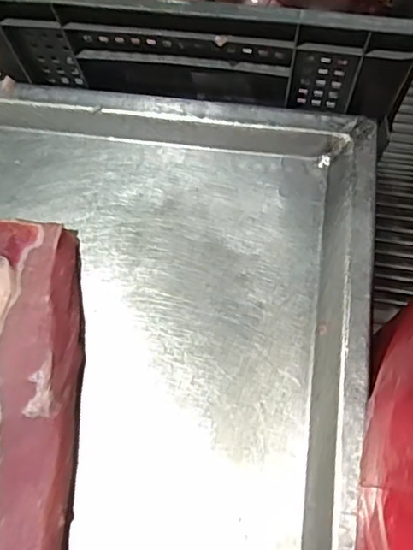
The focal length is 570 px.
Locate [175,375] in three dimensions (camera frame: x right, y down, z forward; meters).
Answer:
(-0.030, 0.096, 0.584)

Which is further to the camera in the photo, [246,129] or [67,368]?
[246,129]

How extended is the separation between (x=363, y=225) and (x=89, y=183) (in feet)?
0.988

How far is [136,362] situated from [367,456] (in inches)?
9.80

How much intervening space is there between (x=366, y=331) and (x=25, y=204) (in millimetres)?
384

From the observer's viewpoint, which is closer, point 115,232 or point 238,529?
point 238,529

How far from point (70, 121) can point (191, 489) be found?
1.327ft

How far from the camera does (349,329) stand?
1.821ft

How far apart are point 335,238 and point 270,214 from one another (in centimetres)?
7.4

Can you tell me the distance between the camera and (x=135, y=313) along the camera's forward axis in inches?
23.61

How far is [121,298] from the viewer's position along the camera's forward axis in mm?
604

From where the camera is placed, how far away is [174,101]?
62.3cm

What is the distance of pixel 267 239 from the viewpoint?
0.606m

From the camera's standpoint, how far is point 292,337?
0.578 metres

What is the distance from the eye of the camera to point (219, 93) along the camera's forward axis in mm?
663

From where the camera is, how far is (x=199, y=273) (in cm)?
60.5

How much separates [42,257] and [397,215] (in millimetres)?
1156

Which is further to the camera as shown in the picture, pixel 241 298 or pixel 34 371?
pixel 241 298

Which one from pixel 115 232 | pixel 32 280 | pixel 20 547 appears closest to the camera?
pixel 20 547

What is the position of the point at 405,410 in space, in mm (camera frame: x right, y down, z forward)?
(125, 83, 372)

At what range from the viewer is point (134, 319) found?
1.961 feet

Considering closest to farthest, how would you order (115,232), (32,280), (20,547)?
(20,547) < (32,280) < (115,232)

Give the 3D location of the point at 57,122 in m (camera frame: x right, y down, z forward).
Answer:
(-0.171, -0.175, 0.641)
